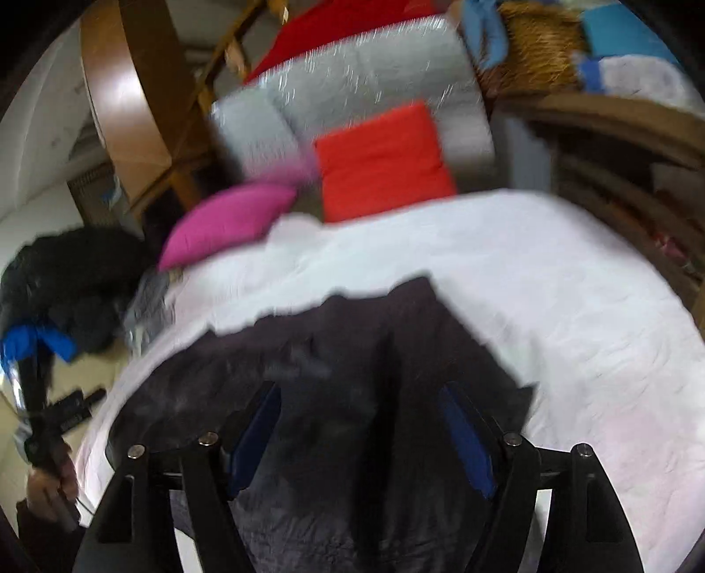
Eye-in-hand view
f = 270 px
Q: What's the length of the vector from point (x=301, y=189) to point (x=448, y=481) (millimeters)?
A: 1039 millimeters
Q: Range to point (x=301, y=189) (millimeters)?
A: 960 millimeters
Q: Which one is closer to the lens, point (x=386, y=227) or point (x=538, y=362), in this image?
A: Point (x=538, y=362)
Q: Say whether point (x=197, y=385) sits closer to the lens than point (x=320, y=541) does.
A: No
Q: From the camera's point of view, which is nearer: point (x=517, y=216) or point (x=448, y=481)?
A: Point (x=448, y=481)
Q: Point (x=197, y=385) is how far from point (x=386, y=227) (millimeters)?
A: 483 millimeters
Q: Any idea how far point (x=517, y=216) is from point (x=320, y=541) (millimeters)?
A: 564 millimeters
